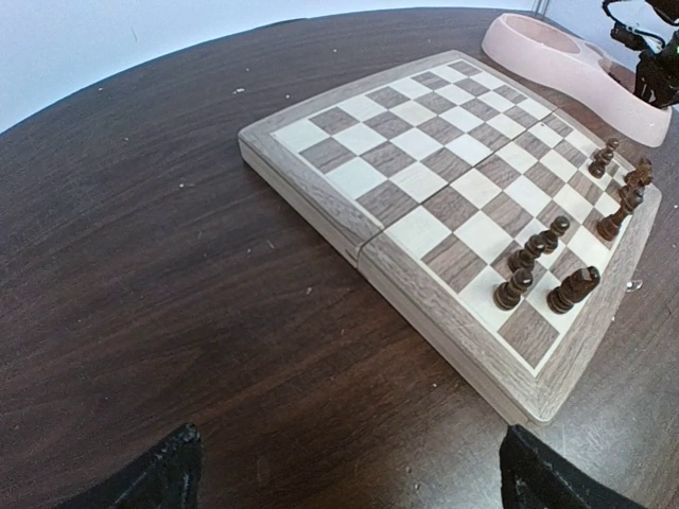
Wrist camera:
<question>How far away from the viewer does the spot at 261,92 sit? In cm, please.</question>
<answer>33.1 centimetres</answer>
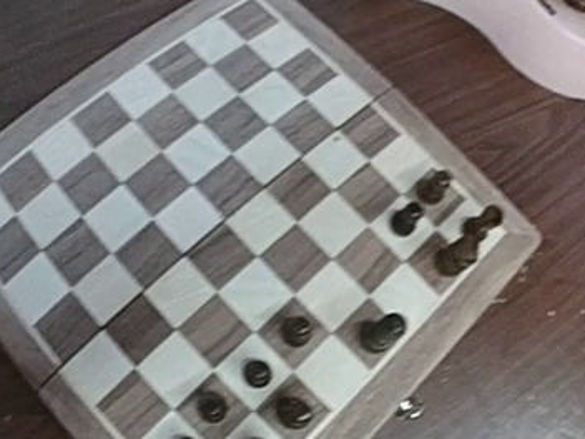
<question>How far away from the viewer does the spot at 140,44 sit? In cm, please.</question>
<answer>35.9 centimetres</answer>
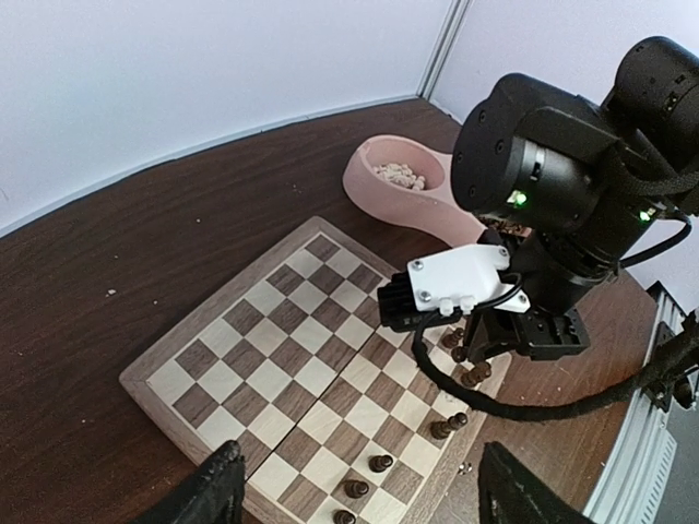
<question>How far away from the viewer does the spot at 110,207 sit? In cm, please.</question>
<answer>39.8 centimetres</answer>
